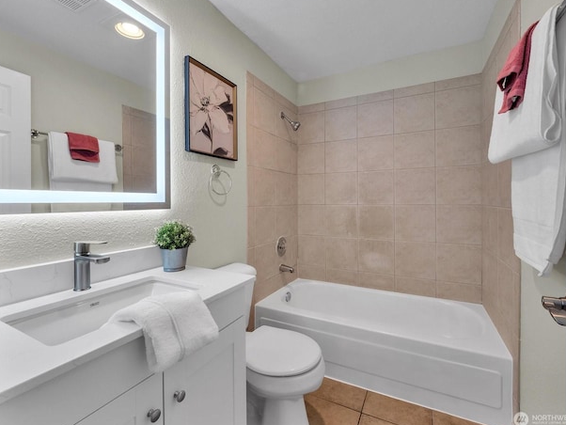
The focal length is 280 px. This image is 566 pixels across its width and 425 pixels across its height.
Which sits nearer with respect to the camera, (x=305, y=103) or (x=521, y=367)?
(x=521, y=367)

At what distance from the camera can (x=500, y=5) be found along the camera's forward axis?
163cm

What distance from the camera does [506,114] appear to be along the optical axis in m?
1.13

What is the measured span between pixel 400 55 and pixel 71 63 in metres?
2.25

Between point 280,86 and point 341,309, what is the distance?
2055 millimetres

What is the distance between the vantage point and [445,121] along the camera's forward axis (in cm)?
219

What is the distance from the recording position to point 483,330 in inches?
69.7

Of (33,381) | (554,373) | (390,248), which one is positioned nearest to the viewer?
(33,381)

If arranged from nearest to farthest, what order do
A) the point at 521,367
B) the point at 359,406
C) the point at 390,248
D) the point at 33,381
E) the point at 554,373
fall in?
the point at 33,381
the point at 554,373
the point at 521,367
the point at 359,406
the point at 390,248

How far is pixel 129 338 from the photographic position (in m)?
0.71

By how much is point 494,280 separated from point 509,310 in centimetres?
31

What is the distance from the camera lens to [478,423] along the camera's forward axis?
1.51 metres

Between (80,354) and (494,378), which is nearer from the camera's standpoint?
(80,354)

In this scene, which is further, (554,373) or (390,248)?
(390,248)

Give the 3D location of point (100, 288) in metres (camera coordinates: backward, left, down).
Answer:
(-1.04, 0.67, 0.28)

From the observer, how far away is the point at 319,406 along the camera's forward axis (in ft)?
5.41

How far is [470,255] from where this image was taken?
2132mm

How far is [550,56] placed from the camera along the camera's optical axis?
0.85 m

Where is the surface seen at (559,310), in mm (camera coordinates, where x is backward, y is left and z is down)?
(-580, -581, 206)

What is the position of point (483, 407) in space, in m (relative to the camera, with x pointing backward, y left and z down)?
(-1.50, -1.09, 1.06)

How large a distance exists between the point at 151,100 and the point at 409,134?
1.93 m

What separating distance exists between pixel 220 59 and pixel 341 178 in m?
1.40

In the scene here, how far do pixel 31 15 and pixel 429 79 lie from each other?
7.99ft
